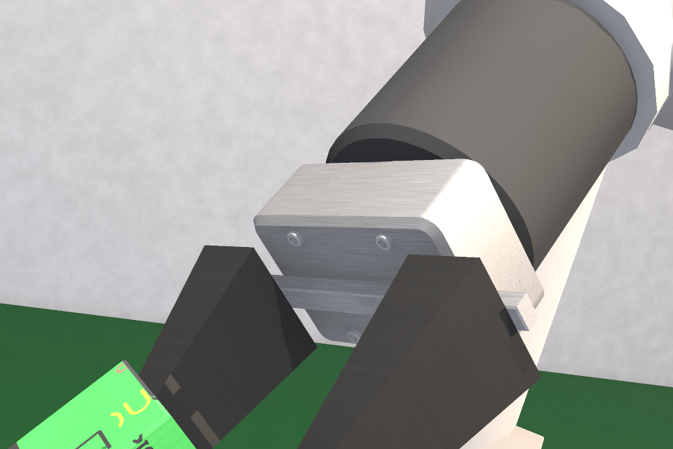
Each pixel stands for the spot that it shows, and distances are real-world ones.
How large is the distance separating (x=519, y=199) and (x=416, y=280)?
0.162ft

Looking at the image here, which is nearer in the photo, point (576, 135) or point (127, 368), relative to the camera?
point (127, 368)

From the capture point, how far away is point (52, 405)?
9.292 feet

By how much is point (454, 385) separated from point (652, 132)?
142.85 inches

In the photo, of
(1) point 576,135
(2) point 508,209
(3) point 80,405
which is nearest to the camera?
(3) point 80,405

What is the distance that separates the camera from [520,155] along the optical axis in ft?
1.001

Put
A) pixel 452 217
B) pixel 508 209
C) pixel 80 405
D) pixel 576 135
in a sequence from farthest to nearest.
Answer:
pixel 576 135 → pixel 508 209 → pixel 452 217 → pixel 80 405

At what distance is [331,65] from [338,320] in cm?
305.4

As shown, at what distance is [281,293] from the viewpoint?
32.7cm

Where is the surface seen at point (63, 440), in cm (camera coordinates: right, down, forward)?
(-5.9, 4.6, 23.8)

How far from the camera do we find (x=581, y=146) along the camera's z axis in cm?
32.3

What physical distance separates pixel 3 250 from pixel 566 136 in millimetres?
3137

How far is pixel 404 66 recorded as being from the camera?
337 mm

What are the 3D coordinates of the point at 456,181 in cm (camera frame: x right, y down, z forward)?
(3.1, -1.1, 28.6)

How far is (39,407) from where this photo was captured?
2806mm

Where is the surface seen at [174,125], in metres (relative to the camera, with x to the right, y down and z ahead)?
(-0.480, -0.291, 3.279)

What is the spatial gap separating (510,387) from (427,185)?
0.056 meters

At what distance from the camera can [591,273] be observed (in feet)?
12.655

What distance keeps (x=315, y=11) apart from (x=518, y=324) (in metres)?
3.072

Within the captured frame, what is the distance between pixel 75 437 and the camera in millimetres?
237

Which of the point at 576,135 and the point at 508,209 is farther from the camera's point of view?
the point at 576,135

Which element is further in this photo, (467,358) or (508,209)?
(508,209)

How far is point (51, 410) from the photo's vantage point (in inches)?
110.56
